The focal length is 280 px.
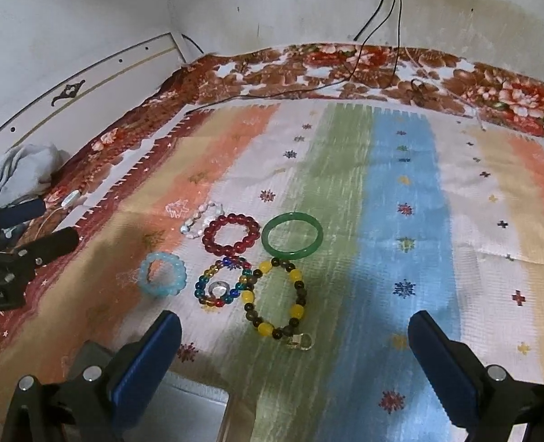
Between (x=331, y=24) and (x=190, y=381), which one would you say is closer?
(x=190, y=381)

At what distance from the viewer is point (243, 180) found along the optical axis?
43.1cm

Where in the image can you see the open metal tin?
(170, 434)

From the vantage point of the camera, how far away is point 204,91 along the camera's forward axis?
82.2cm

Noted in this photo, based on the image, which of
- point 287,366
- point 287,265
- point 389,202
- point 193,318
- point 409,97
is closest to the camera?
point 287,366

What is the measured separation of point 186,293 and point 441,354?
268 mm

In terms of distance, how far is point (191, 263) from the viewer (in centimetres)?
32.4

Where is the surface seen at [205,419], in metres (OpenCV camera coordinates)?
(-0.045, 0.122, 0.137)

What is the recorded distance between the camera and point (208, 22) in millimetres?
977

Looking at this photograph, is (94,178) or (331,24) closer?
(94,178)

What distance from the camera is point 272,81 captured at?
0.772 m

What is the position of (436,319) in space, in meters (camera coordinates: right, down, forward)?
(0.154, 0.092, 0.218)

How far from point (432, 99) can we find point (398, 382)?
0.693 metres

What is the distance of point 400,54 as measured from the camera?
0.740m

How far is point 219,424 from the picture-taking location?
13.4cm

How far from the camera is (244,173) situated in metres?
0.444

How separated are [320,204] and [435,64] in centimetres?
72.0

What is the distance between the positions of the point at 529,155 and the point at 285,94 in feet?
2.029
